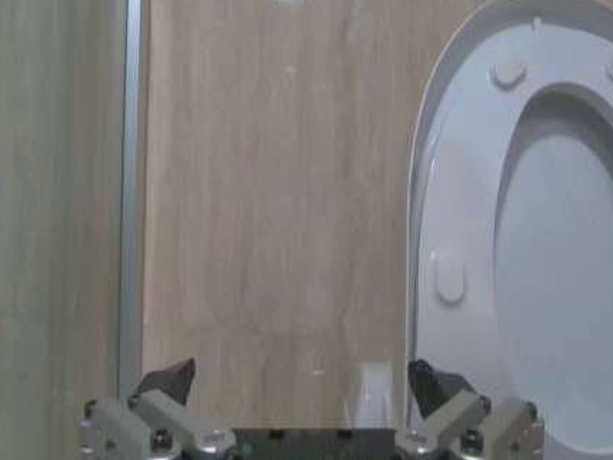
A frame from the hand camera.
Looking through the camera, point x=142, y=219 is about 82.0 centimetres away.
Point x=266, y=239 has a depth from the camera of 82.9 centimetres.
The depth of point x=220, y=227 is 83.1 centimetres.
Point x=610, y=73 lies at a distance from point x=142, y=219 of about 71.7 centimetres.
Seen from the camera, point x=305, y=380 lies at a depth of 81.7 centimetres.
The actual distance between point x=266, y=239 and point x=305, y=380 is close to 20.1 centimetres.
